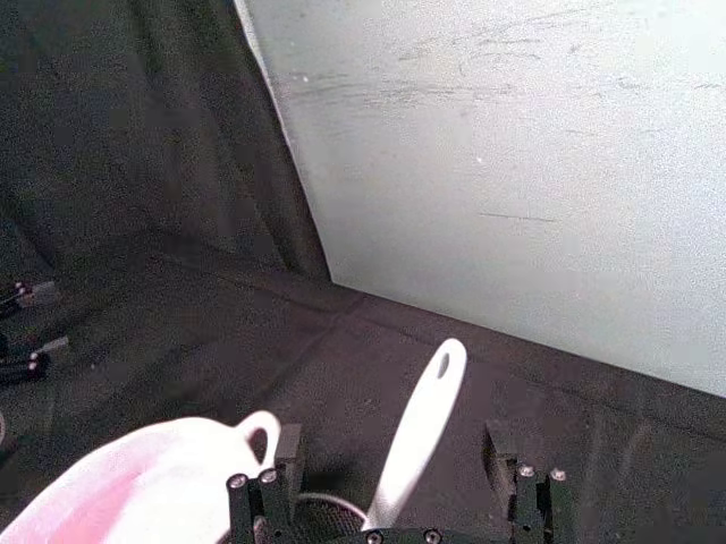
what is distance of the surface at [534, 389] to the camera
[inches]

The camera is 13.6 in from the surface at [534, 389].

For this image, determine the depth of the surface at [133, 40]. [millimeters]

750 mm or so.

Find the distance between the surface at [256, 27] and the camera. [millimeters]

Maybe 803 mm.

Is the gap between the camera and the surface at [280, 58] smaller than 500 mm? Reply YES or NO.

NO

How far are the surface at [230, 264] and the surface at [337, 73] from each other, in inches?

Approximately 14.5 in.

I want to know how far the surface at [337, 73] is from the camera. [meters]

Estimated at 0.746 m.

